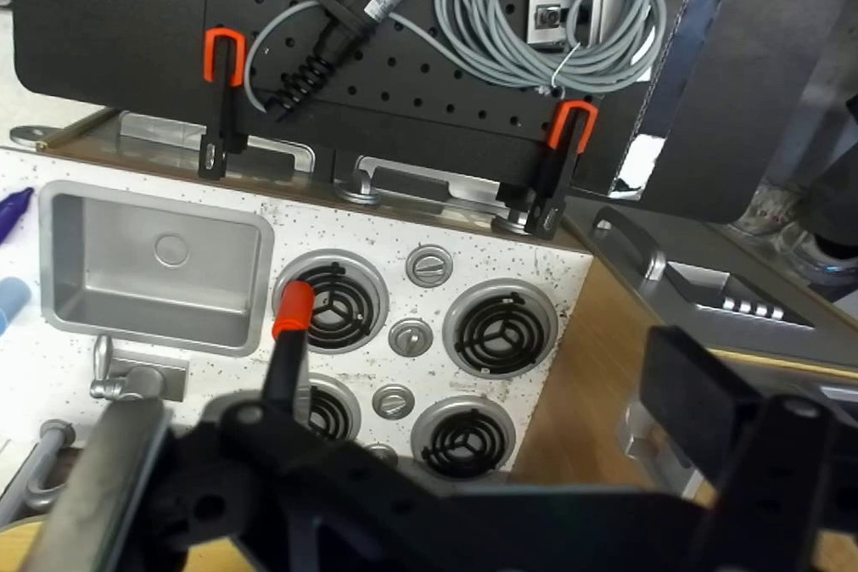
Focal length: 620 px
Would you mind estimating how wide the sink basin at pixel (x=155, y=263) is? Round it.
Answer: about 10 inches
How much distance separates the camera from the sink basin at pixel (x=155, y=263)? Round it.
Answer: about 30 inches
